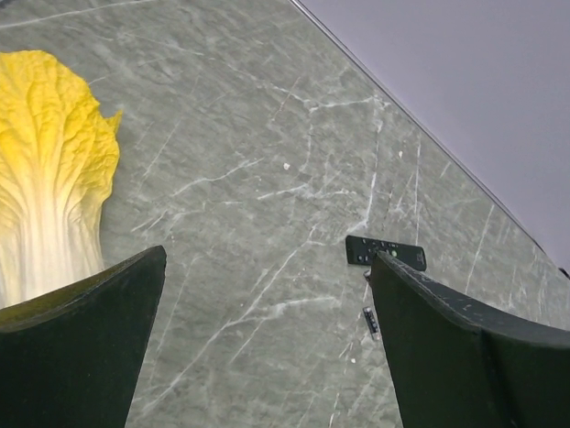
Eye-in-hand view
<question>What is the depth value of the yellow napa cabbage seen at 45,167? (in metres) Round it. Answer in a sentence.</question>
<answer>In camera coordinates, the yellow napa cabbage seen at 45,167 has a depth of 0.24 metres.</answer>
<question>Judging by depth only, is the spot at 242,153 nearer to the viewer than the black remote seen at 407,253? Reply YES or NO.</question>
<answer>YES.</answer>
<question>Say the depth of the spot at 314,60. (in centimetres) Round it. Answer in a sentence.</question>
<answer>The depth of the spot at 314,60 is 57 centimetres.</answer>
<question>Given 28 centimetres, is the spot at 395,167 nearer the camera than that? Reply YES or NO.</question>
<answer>NO.</answer>
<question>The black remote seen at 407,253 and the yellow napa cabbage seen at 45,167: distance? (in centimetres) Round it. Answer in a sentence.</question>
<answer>A straight line from the black remote seen at 407,253 to the yellow napa cabbage seen at 45,167 would be 46 centimetres long.</answer>
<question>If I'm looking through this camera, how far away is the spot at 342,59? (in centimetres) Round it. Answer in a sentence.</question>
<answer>The distance between the lens and the spot at 342,59 is 61 centimetres.</answer>
